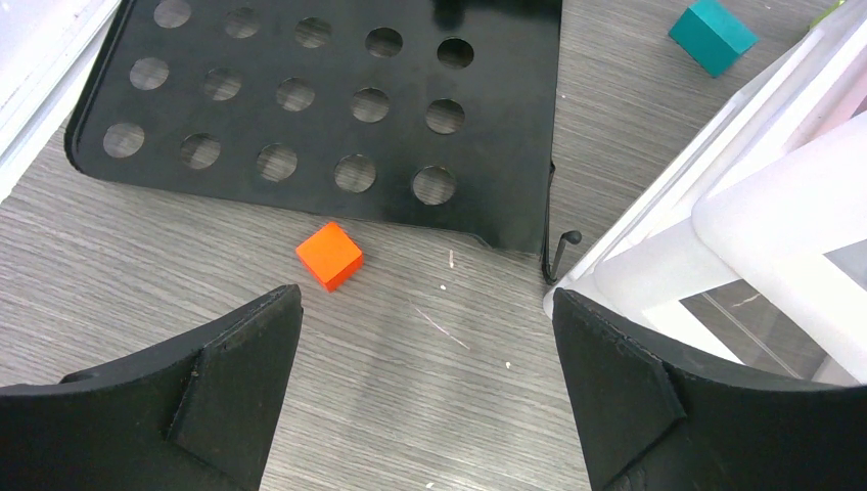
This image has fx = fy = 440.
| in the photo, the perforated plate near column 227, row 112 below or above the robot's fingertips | above |
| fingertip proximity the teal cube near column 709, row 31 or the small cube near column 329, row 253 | the small cube |
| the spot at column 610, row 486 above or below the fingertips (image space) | below |
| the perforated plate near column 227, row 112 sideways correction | left: 12 cm |
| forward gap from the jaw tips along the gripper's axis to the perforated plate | 15 cm |
